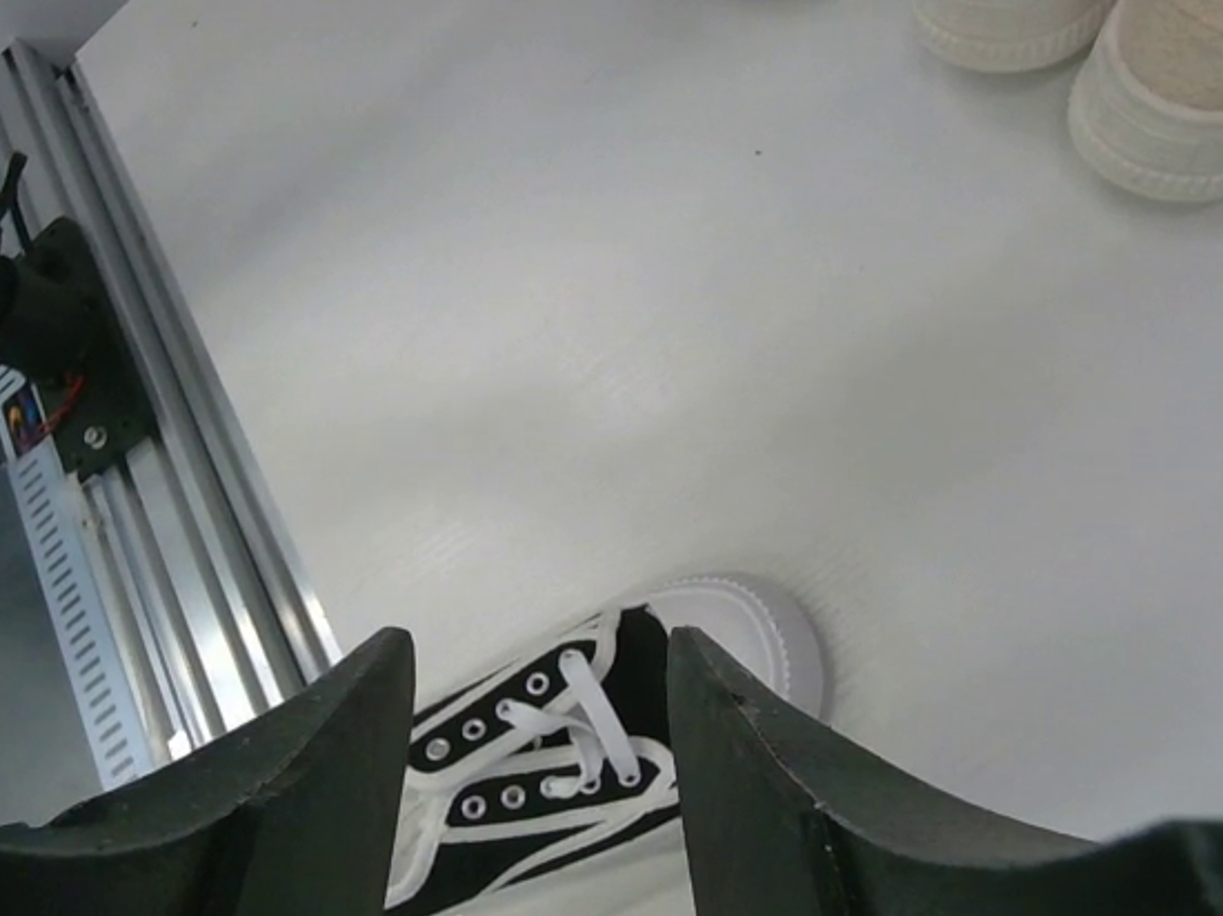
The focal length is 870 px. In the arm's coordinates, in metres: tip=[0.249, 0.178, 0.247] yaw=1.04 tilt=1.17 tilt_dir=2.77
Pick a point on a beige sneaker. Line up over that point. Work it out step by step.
Beige sneaker: pixel (1170, 103)
Going straight down, the gripper lands at: (746, 719)
Offset right in the image ≈ 0.163 m
Offset up in the image ≈ 0.192 m
Image right, in the arm's axes = (cos(yaw), sin(yaw)) = (cos(1.04), sin(1.04)) = (0.506, 0.862)
Image up, in the arm's axes = (-sin(yaw), cos(yaw)) = (-0.862, 0.506)
Move = offset right · image right + offset up · image up = 0.163 · (0.506, 0.862) + 0.192 · (-0.862, 0.506) = (-0.083, 0.238) m
New position = tip + move = (0.249, 0.178) + (-0.083, 0.238) = (0.166, 0.416) m
Length of the move = √((-0.083)² + 0.238²) = 0.252 m
Lined up before moving (within 0.02 m)? 0.252 ≥ 0.02, so no
